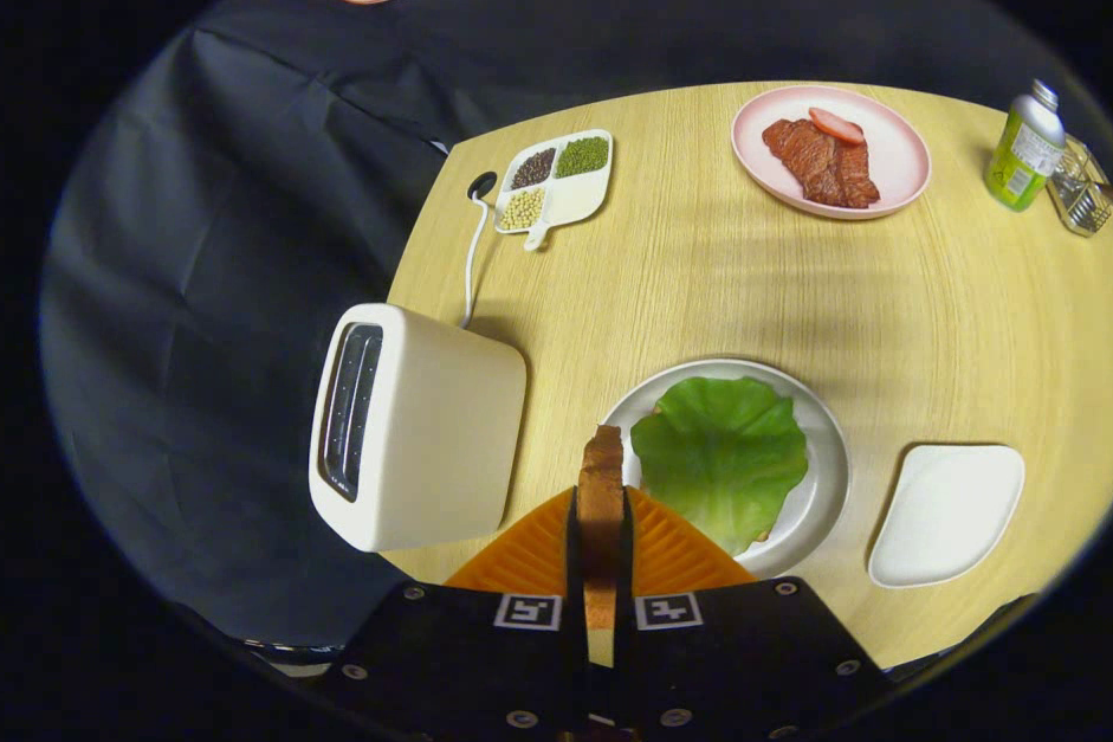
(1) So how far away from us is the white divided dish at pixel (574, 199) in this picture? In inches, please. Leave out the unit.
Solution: 16.1
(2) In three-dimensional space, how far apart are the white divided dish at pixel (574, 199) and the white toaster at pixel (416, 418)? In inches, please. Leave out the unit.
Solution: 12.1
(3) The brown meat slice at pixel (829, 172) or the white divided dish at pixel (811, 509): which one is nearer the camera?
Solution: white divided dish
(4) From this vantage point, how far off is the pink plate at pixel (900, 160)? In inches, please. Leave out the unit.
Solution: 10.4
